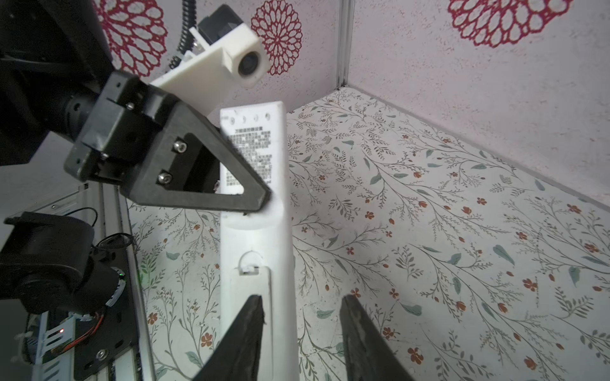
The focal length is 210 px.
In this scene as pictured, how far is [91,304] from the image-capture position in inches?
11.69

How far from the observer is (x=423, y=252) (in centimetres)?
34.7

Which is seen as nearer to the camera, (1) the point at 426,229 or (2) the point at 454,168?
(1) the point at 426,229

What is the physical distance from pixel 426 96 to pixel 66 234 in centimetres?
76.2

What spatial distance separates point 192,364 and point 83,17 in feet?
1.130

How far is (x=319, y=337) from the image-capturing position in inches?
11.15

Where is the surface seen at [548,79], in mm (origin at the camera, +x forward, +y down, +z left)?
(398, -184, -460)

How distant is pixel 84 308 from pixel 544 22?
0.846m

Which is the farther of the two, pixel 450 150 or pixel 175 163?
pixel 450 150

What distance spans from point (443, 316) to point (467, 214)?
0.186 metres

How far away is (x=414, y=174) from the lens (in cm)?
45.7

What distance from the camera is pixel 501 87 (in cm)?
45.5

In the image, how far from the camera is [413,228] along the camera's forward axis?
0.375 m

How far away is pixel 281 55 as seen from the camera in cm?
63.1

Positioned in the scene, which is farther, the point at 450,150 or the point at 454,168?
the point at 450,150

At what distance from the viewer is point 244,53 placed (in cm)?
15.7

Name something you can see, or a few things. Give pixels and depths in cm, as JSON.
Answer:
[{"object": "printed label", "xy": [256, 155], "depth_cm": 14.7}, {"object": "hatch panel", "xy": [260, 283], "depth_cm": 13.1}]

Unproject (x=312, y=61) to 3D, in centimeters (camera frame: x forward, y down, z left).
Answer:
(70.5, -38.3, -3.2)
